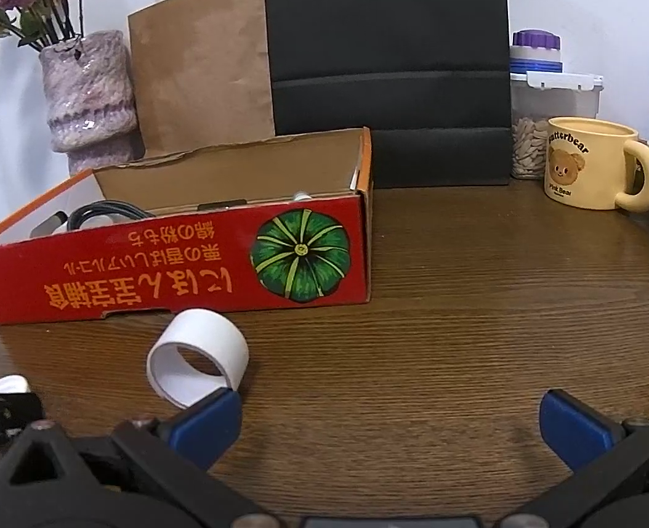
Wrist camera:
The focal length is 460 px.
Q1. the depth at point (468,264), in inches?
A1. 12.3 in or so.

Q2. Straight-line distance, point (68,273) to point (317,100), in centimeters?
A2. Approximately 30.9 cm.

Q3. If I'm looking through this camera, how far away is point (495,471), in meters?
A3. The camera is 0.157 m from point (495,471).

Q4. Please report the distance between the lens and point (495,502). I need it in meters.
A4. Around 0.144 m.

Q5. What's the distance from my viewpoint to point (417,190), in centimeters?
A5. The depth is 47.9 cm.

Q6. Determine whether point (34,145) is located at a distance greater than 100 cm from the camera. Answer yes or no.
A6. no

